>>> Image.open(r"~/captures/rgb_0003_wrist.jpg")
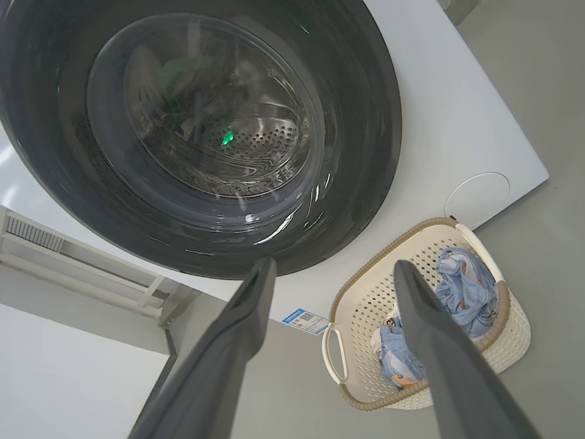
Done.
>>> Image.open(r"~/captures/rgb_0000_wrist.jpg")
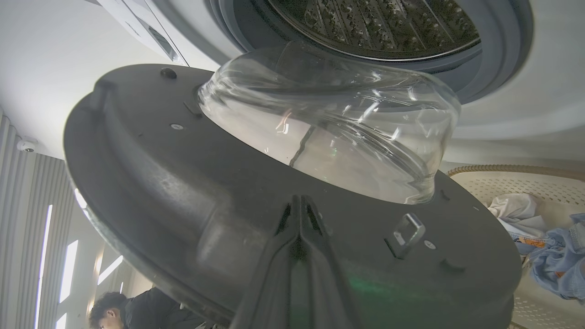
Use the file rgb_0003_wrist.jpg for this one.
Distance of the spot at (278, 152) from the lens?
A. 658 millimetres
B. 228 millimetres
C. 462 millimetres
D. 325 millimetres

C. 462 millimetres

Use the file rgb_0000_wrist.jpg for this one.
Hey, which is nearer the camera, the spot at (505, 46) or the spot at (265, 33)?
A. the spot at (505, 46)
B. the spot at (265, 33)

A. the spot at (505, 46)

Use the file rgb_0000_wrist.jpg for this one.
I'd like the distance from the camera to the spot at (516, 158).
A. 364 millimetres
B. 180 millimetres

A. 364 millimetres

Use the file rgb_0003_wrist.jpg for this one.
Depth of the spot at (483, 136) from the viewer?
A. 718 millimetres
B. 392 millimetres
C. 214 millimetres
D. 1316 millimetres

B. 392 millimetres

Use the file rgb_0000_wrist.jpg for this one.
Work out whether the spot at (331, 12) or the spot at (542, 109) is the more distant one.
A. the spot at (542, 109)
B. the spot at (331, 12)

B. the spot at (331, 12)

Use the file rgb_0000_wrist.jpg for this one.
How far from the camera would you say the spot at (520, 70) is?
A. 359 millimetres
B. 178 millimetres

B. 178 millimetres

